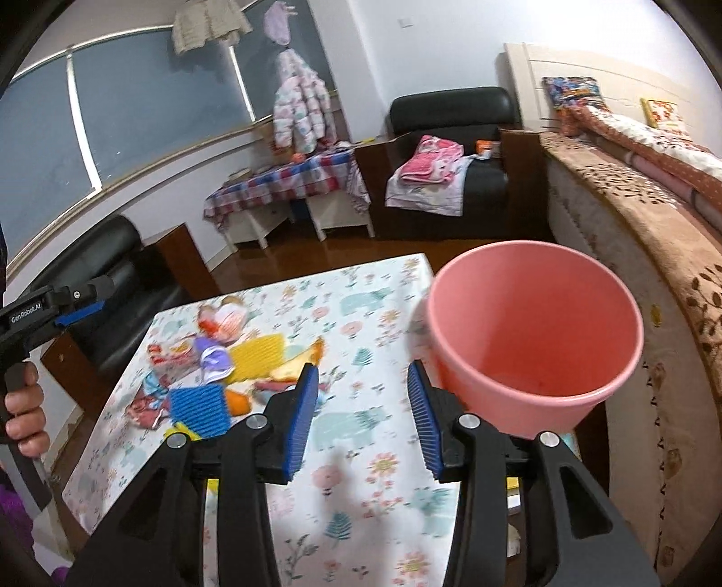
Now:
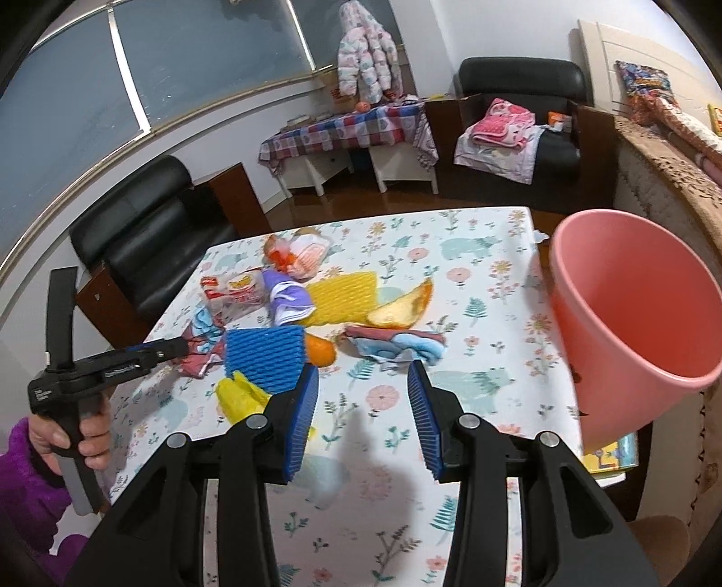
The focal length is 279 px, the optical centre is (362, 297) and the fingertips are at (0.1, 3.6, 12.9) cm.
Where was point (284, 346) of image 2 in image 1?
[211, 399]
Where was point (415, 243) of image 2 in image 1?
[319, 302]
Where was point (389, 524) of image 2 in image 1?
[293, 533]
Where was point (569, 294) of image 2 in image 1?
[436, 338]
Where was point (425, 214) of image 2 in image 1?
[330, 274]
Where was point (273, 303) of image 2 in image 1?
[202, 366]
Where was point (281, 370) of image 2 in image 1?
[211, 419]
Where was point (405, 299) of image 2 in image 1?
[303, 355]
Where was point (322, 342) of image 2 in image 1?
[238, 395]
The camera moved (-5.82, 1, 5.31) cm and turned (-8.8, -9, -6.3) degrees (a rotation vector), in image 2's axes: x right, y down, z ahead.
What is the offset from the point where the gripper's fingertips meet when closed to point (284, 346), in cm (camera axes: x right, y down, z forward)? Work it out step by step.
In image 1: (211, 399)
Lens distortion: too large to triangulate
Depth ≈ 20.8 cm
Right of the camera ≈ -6.0 cm
Down from the camera ≈ 3.7 cm
From the fingertips = (right, down, depth) - fingertips = (-6.0, 3.7, 20.8) - (0.1, 3.6, 12.9) = (-6.1, 0.1, 7.9) cm
If I closed now, would that point be between the fingertips? no
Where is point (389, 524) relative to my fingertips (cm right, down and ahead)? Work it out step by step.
In image 1: (293, 533)
Lens distortion: too large to triangulate
Depth ≈ 12.3 cm
Right of the camera ≈ 1.6 cm
Down from the camera ≈ 13.3 cm
From the fingertips = (right, down, depth) - fingertips = (1.6, 13.3, 12.3) - (0.1, 3.6, 12.9) = (1.5, 9.7, -0.6) cm
If I closed now, would that point be between the fingertips? no
